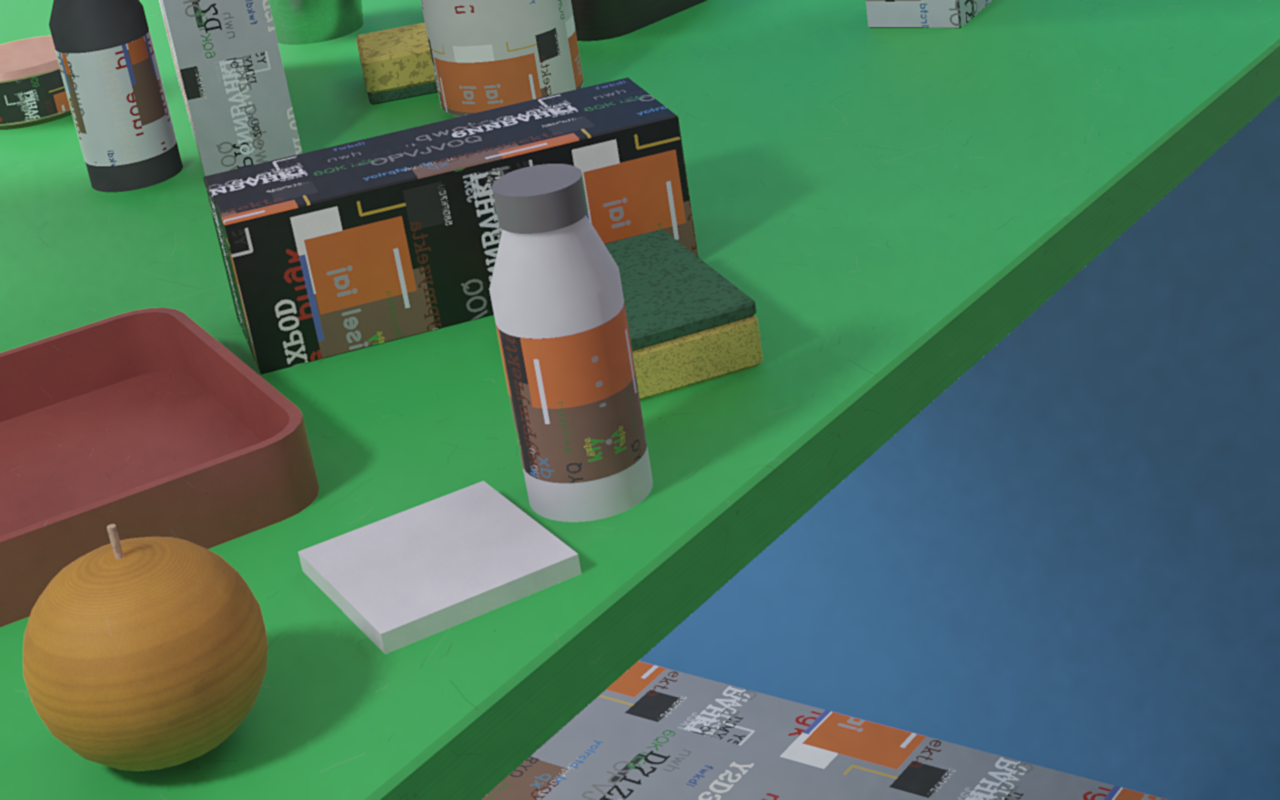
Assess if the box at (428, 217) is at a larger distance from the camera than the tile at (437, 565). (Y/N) Y.
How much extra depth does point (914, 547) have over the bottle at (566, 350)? ~122.4 centimetres.
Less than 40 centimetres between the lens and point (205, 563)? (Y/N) N.
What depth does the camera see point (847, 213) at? ~96.6 centimetres.
